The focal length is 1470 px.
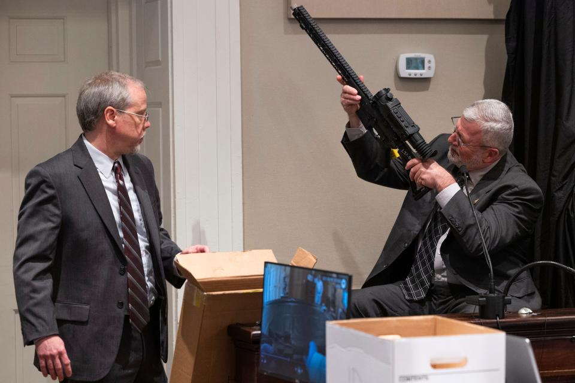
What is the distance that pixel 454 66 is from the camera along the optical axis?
6.74 meters

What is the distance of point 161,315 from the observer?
482 cm

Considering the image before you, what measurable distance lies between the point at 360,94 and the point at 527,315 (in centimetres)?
129

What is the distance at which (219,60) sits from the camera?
6.29 metres

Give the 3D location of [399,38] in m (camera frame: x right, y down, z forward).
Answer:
(0.50, -0.69, 6.62)

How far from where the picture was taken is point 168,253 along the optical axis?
198 inches

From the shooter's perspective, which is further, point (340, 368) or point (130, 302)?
point (130, 302)

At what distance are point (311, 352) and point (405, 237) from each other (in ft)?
7.77

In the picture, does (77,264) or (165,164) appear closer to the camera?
(77,264)

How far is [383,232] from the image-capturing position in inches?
264

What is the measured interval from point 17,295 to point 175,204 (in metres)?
1.98

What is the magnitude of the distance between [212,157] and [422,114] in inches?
40.6

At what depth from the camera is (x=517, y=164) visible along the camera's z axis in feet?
18.4

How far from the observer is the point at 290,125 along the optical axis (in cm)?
648

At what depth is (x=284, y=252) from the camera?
6512 mm

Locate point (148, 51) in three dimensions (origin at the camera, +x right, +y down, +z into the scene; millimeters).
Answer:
(-623, -631, 6613)

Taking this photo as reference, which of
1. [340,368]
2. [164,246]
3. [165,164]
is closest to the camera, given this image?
[340,368]

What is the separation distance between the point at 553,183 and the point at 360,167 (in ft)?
2.88

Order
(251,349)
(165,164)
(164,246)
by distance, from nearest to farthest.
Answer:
(251,349) < (164,246) < (165,164)

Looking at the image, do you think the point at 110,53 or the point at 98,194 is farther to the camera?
the point at 110,53

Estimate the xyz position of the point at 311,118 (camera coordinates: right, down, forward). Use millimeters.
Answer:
(107, -322, 6508)

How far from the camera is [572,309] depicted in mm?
4801

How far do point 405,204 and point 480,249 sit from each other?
0.79 meters
